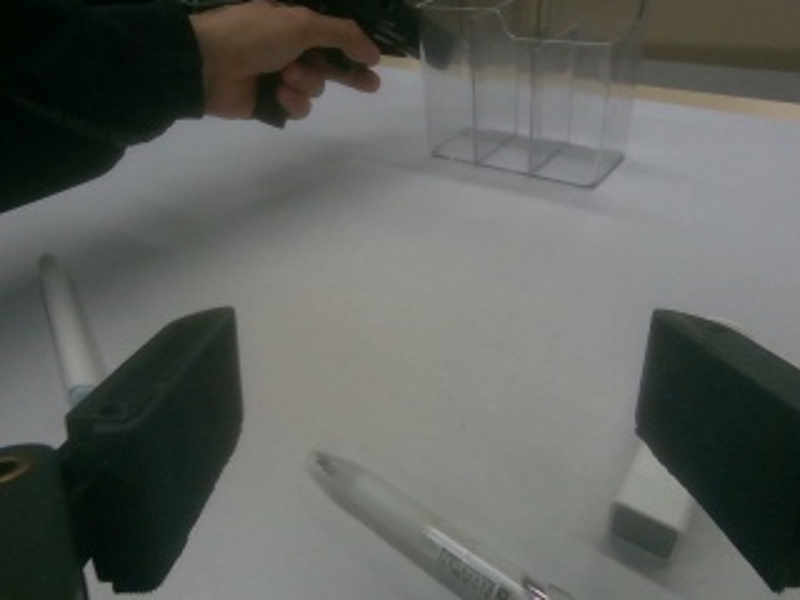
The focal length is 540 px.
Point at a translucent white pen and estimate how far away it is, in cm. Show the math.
Position in the image: (423, 531)
Endpoints: (417, 565), (444, 523)
Size in the image = sqrt((444 - 417)**2 + (565 - 523)**2) = 50 px
Real size ~ 1.6 cm
Distance = focal length * real size / size in the image = 540 * 1.6 / 50 = 17.3 cm
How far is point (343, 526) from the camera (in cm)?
18.4
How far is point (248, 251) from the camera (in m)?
0.329
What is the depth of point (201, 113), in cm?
33.7
